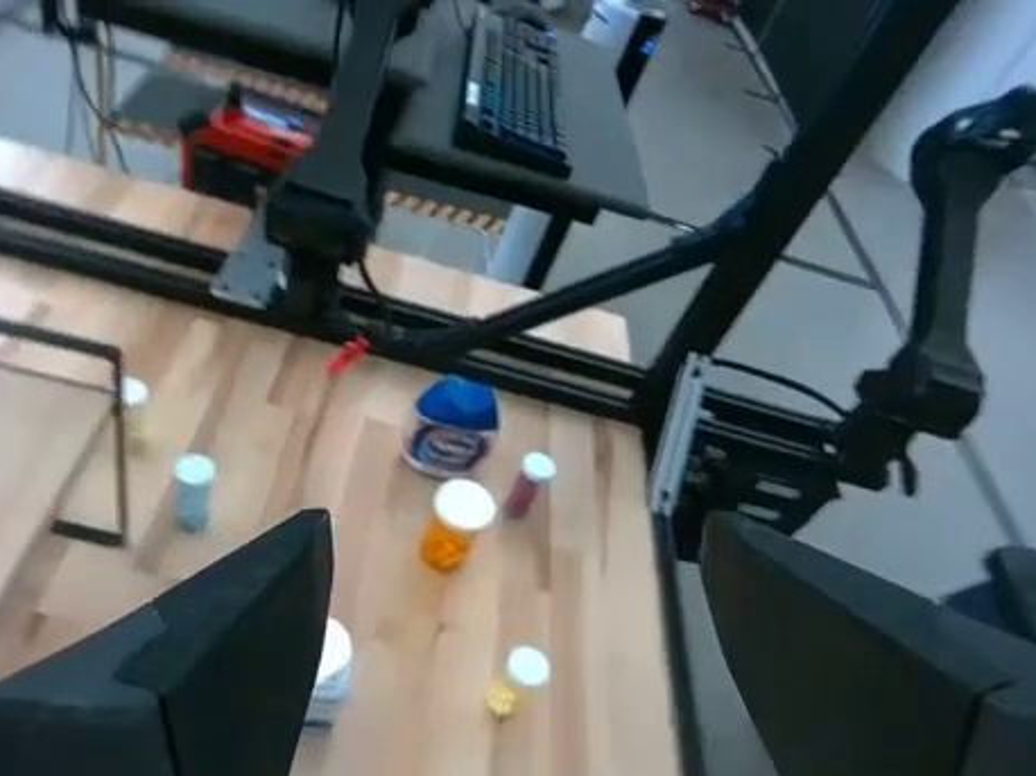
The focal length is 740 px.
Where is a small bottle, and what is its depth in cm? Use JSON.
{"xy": [534, 473], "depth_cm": 59.4}
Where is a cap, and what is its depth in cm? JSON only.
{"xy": [464, 507], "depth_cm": 53.9}
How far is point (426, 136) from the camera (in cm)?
90.0
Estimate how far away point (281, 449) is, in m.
0.607
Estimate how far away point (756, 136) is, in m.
3.626
